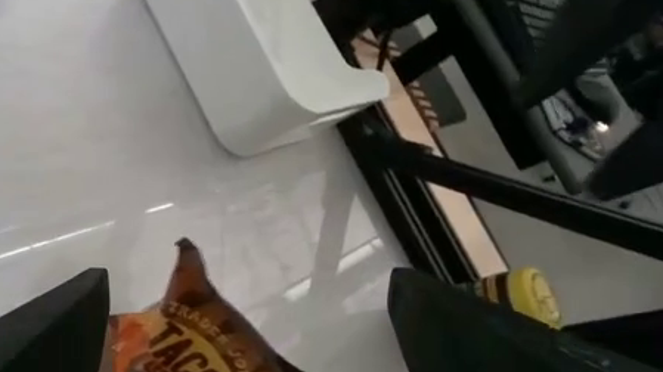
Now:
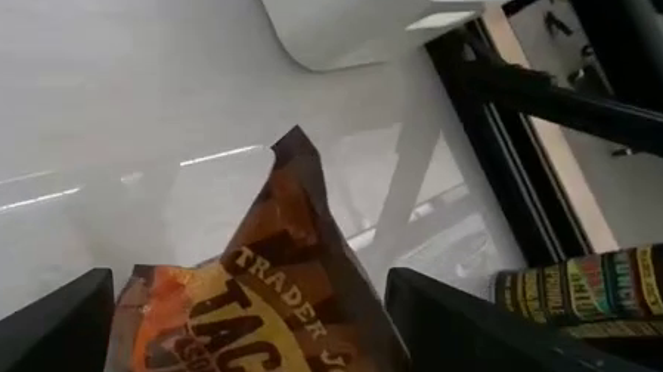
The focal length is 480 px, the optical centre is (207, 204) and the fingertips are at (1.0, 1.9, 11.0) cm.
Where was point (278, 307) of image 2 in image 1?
[199, 331]
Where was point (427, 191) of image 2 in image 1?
[349, 243]
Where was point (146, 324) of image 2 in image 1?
[121, 356]
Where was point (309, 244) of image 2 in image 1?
[207, 294]
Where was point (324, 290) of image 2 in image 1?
[221, 316]
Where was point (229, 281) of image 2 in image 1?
[168, 322]
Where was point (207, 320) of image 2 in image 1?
[160, 347]
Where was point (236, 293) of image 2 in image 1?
[173, 328]
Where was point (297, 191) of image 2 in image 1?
[194, 266]
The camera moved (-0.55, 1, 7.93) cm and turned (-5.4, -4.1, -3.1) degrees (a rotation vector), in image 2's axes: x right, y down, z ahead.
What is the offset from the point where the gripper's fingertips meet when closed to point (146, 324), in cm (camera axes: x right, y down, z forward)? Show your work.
Match in image 1: (121, 356)
Lens distortion: small, but the shift is too small to rely on once the turn is undone
Depth ~ 14.0 cm
Right of the camera = (x - centre x) * depth / focal length = (146 - 207) * 14.0 / 480 = -1.8 cm
Down from the camera = (y - centre y) * depth / focal length = (324 - 204) * 14.0 / 480 = 3.5 cm
From the fingertips = (right, down, depth) - fingertips = (-1.8, 3.5, 14.0) - (1.0, 1.9, 11.0) = (-2.8, 1.6, 3.0) cm
Would the fingertips close on that exact spot? no
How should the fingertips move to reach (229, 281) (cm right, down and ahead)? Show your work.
Match in image 1: (168, 322)
Lens distortion: small, but the shift is too small to rely on once the turn is undone
Depth ~ 11.0 cm
Right of the camera = (x - centre x) * depth / focal length = (229 - 207) * 11.0 / 480 = 0.5 cm
Down from the camera = (y - centre y) * depth / focal length = (281 - 204) * 11.0 / 480 = 1.8 cm
From the fingertips = (right, down, depth) - fingertips = (0.5, 1.8, 11.0) - (1.0, 1.9, 11.0) = (-0.5, -0.1, 0.0) cm
Would the fingertips close on that exact spot? yes
